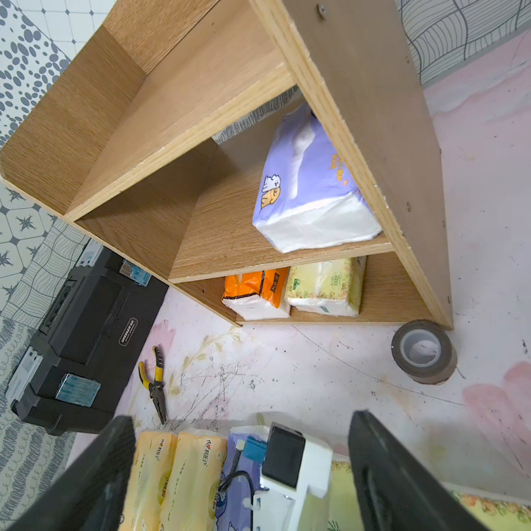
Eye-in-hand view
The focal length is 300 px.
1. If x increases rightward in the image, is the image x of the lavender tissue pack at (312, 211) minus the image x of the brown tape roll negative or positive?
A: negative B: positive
A
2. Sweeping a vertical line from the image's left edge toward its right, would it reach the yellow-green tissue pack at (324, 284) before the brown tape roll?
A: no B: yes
B
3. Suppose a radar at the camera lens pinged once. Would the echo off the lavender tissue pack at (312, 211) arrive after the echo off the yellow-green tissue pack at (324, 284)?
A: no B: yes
A
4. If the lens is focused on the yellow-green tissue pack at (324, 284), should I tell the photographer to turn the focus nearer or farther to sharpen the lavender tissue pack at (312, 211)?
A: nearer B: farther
A
